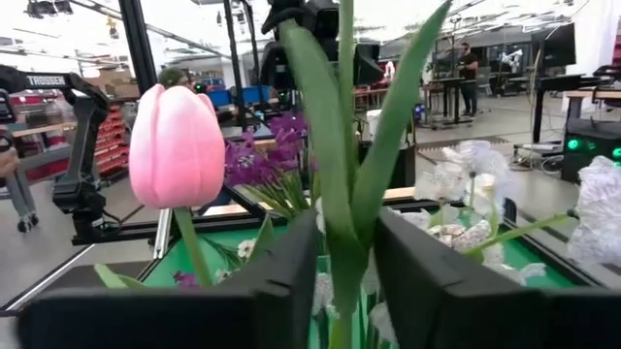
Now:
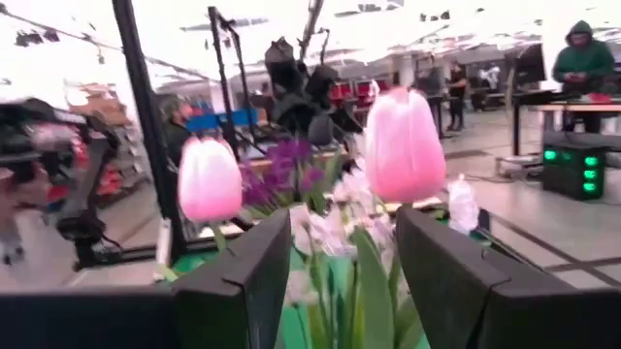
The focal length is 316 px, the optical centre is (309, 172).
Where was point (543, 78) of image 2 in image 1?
[573, 61]
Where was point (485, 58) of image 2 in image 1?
[509, 40]
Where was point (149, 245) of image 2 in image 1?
[151, 222]
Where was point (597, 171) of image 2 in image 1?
out of view
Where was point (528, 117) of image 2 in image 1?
[552, 103]
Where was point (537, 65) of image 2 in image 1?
[565, 48]
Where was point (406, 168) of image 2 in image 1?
moved
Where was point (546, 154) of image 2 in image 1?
[568, 143]
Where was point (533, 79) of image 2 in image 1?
[560, 62]
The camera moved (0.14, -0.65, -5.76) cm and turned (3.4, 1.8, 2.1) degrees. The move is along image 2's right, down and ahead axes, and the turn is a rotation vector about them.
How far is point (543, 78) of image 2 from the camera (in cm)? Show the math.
In image 1: (573, 61)
Lens distortion: small
Corrected for the turn = (573, 61) rotated by (-3.4, -1.8, -2.1) degrees = (548, 75)
Parallax in x = 548 - 543 = 5 px, too small to triangulate
Estimated depth ≈ 329.7 cm
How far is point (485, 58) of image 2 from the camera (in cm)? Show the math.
In image 1: (509, 40)
Lens distortion: small
Corrected for the turn = (509, 40) rotated by (-3.4, -1.8, -2.1) degrees = (487, 57)
Parallax in x = 487 - 485 = 2 px, too small to triangulate
Estimated depth ≈ 515.1 cm
